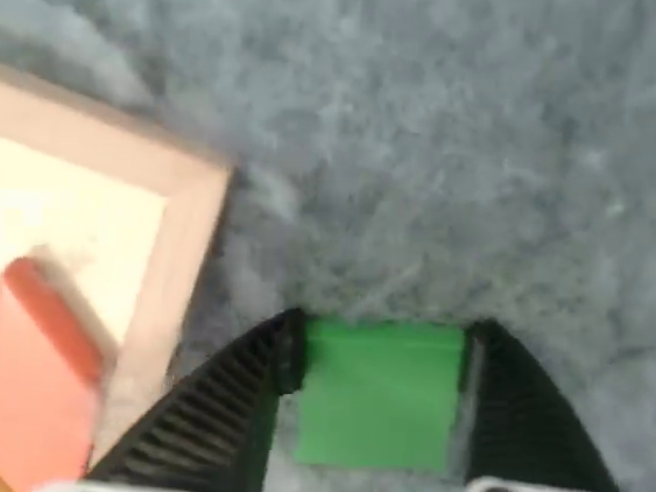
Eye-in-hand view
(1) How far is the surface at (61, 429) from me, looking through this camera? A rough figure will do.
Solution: 12 cm
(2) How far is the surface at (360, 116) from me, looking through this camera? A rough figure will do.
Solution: 10 cm
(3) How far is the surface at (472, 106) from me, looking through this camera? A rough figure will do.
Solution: 10 cm
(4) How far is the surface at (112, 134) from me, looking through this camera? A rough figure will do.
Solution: 9 cm
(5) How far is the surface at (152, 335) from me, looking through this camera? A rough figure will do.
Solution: 11 cm
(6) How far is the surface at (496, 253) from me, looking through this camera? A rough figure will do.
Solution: 11 cm
